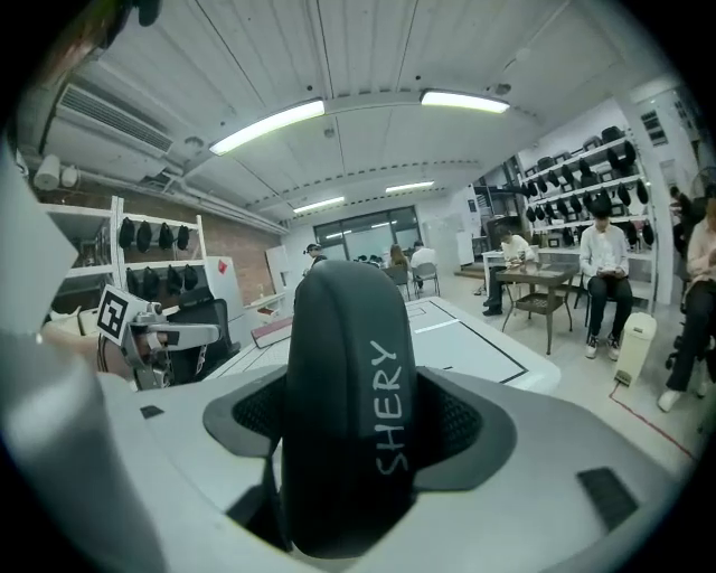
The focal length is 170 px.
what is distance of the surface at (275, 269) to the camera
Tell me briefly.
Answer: About 4.07 m from the camera.
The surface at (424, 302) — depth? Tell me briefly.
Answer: Approximately 0.67 m.
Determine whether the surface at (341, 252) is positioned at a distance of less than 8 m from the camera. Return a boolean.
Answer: True
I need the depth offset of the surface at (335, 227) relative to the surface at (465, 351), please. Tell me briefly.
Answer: by 4.32 m
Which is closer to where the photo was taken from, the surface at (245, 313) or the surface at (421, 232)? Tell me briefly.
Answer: The nearer one is the surface at (245, 313).
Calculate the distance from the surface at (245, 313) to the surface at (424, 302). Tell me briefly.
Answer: Roughly 2.38 m.
